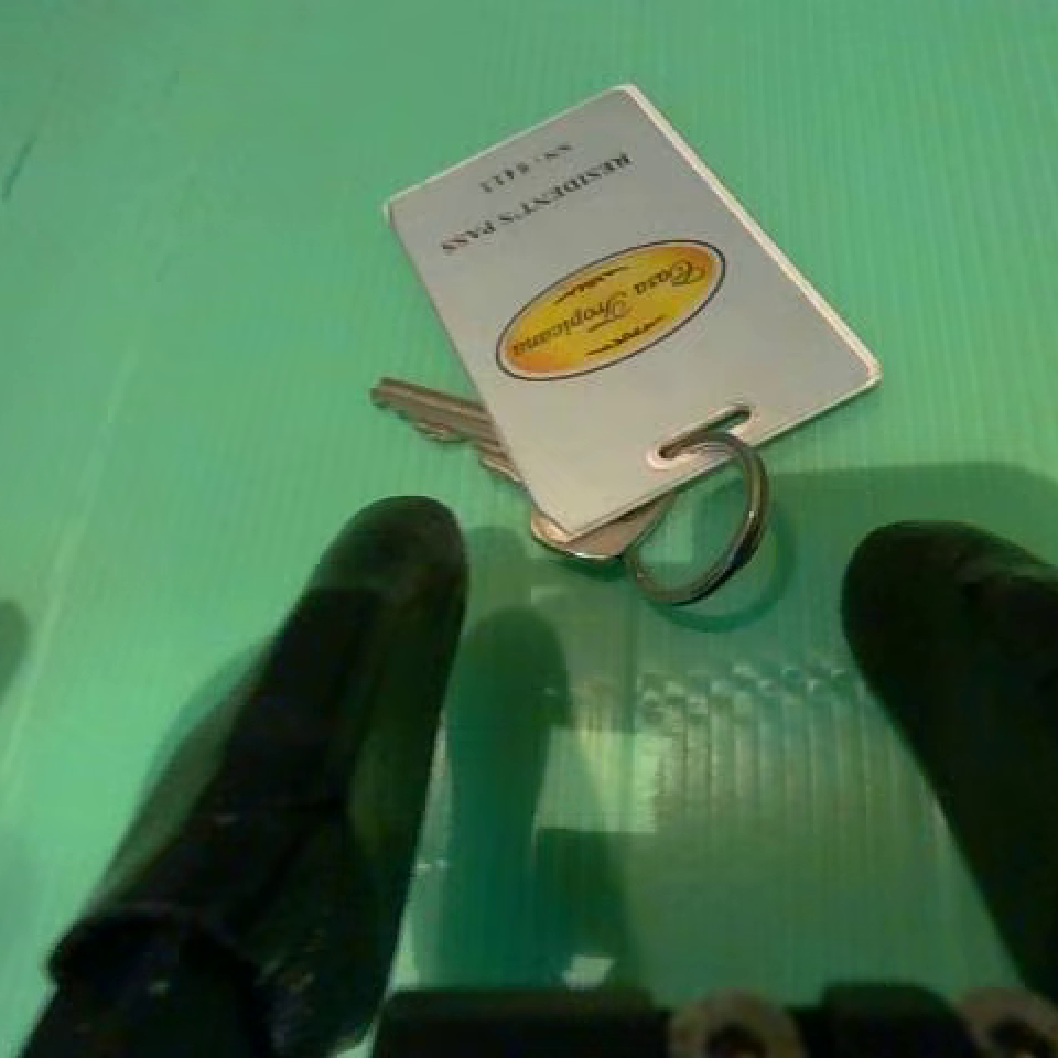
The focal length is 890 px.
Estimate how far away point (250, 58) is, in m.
0.20
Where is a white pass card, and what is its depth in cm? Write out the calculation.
Pixel: (624, 298)
Endpoints: (473, 373), (760, 227)
Size in the image = √((760 - 473)² + (373 - 227)²) = 322 px
Real size ≈ 5.0 cm
Depth = focal length · real size / size in the image = 890 · 5.0 / 322 = 13.8 cm
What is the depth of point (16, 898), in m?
0.12
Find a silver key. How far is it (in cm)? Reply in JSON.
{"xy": [439, 411], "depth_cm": 13.6}
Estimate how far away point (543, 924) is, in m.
0.10
